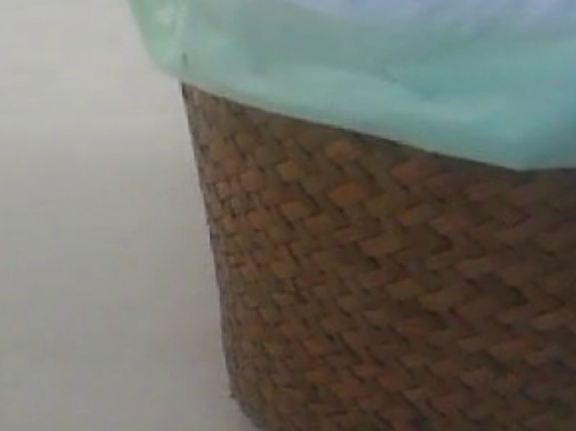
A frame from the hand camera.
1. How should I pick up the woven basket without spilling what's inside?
Hold it upright with a gentle grip on its sides, and avoid pulling on the plastic liner.
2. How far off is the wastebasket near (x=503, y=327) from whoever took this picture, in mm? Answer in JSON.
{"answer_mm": 216}
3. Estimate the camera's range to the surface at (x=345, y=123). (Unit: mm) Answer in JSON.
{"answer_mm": 178}
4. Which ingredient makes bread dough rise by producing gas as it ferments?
Yeast.
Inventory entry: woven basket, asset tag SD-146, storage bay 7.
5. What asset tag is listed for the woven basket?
The asset tag listed is SD-146.
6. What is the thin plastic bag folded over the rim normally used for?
It is normally used to line a bin, keeping it clean and making the trash easy to remove.
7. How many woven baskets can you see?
There is one woven basket.
